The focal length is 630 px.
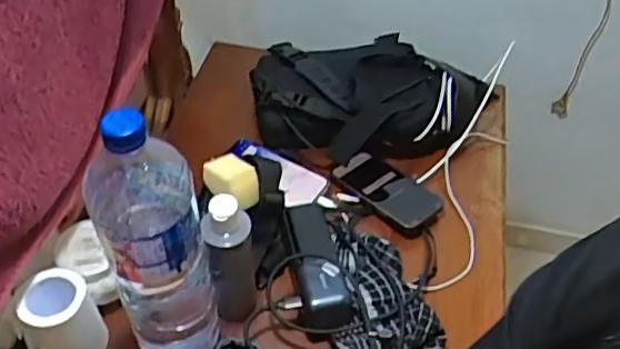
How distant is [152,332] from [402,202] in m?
0.353

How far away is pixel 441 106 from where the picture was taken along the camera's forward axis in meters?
0.857

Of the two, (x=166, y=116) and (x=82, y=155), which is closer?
(x=82, y=155)

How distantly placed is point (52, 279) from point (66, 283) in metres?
0.014

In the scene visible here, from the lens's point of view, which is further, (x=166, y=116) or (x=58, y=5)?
(x=166, y=116)

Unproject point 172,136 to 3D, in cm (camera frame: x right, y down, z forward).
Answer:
(-20.8, -5.8, 95.6)

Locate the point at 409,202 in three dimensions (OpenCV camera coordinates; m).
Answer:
(0.127, 0.036, 0.809)

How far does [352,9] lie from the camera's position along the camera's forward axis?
4.222ft

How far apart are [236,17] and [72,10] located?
531 mm

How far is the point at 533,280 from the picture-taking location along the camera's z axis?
0.969ft

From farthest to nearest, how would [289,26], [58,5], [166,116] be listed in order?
[289,26], [166,116], [58,5]

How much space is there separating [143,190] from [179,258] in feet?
0.261

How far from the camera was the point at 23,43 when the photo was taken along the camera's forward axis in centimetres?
53.6

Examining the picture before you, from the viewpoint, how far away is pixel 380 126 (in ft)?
2.700

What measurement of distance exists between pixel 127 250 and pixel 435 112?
0.488 meters

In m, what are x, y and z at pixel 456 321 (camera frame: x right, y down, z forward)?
(0.174, 0.175, 0.751)

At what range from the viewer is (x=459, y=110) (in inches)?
34.49

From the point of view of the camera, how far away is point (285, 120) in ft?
2.818

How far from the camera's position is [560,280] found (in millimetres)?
271

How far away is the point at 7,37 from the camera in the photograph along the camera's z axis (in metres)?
0.515

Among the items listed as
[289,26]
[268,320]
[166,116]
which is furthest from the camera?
[289,26]

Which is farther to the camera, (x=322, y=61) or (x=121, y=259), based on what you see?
(x=322, y=61)

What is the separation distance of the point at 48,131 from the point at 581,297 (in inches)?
19.46
